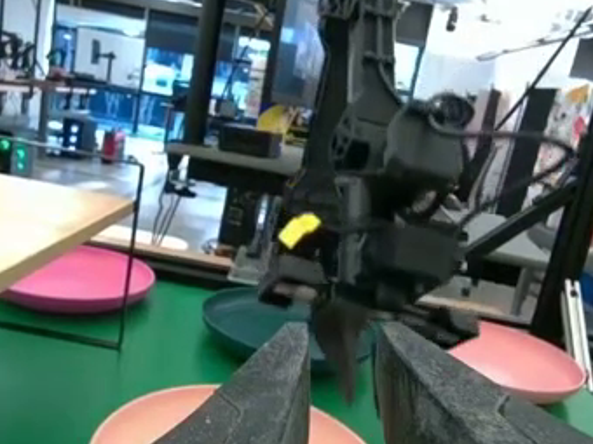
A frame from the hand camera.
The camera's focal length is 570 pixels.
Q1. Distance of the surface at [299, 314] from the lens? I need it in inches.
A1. 27.5 inches, roughly.

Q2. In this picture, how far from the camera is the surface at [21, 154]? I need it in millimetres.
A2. Roughly 4610 millimetres from the viewpoint.

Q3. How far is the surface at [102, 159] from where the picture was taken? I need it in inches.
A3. It's 198.8 inches away.

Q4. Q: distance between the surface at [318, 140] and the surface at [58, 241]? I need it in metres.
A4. It comes to 0.474 metres.

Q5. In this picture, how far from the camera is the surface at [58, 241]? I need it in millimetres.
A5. Close to 358 millimetres.

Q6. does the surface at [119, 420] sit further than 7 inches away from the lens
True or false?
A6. True

